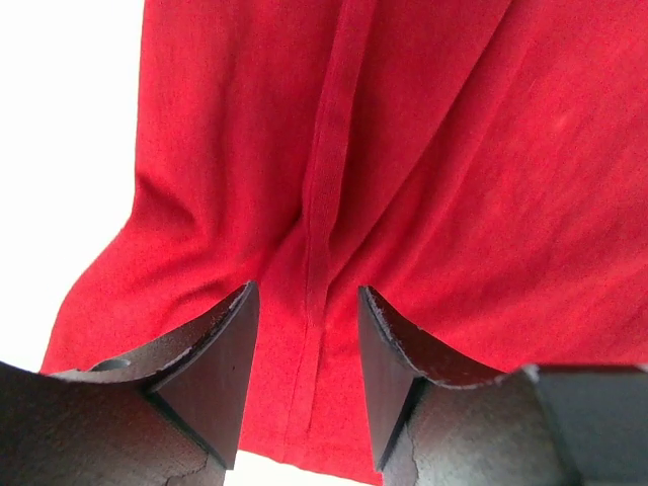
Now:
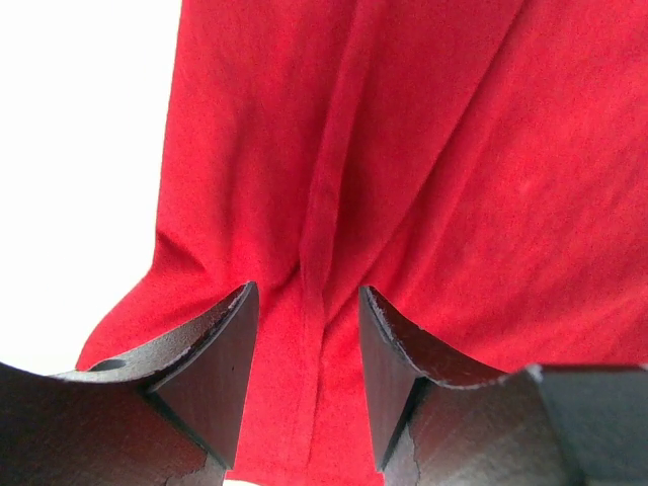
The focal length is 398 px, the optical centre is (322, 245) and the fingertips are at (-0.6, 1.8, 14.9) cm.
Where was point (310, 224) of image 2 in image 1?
[315, 165]
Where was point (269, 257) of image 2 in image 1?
[268, 203]
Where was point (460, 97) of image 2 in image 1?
[489, 17]
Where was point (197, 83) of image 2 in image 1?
out of view
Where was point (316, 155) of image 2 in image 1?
[322, 82]
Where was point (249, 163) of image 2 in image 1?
[244, 91]
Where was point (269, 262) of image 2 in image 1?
[268, 209]
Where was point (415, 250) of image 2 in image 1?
[434, 192]
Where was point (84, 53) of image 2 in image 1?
out of view
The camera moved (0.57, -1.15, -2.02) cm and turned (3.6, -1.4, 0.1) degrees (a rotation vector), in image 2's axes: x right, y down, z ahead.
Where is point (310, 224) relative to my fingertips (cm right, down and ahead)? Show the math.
In image 1: (315, 165)
Lens distortion: small
With the camera's turn undone = (315, 165) rotated by (-3.6, 1.4, -0.1) degrees = (325, 191)
Shift in y = 191 - 224 = -33 px
Pixels from centre = 191 - 245 = -54 px
Depth = (focal length * move down - pixels from centre * move ahead) / shift = (398 * (-1.15) - (-54) * (-2.02)) / (-33) = (-457.7 - 109.08) / (-33) = -566.78 / (-33) = 17.2 cm
Right of the camera = (x - centre x) * depth / focal length = (310 - 322) * 17.2 / 398 = -0.5 cm
Down from the camera = (y - centre y) * depth / focal length = (224 - 245) * 17.2 / 398 = -0.9 cm
From the fingertips = (right, down, depth) - fingertips = (-0.5, -0.9, 17.2) - (-0.6, 1.8, 14.9) = (0.1, -2.7, 2.3) cm
Would the fingertips close on that exact spot? no
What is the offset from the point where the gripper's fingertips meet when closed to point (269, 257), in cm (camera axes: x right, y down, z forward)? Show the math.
In image 1: (268, 203)
Lens distortion: small
With the camera's turn undone = (268, 203) rotated by (-3.6, 1.4, -0.1) degrees = (278, 228)
Shift in y = 228 - 257 = -29 px
Pixels from centre = 228 - 245 = -17 px
Depth = (focal length * move down - pixels from centre * move ahead) / shift = (398 * (-1.15) - (-17) * (-2.02)) / (-29) = (-457.7 - 34.34) / (-29) = -492.04 / (-29) = 17.0 cm
Right of the camera = (x - centre x) * depth / focal length = (269 - 322) * 17.0 / 398 = -2.3 cm
Down from the camera = (y - centre y) * depth / focal length = (257 - 245) * 17.0 / 398 = 0.5 cm
From the fingertips = (right, down, depth) - fingertips = (-2.3, 0.5, 17.0) - (-0.6, 1.8, 14.9) = (-1.7, -1.3, 2.1) cm
Would the fingertips close on that exact spot? no
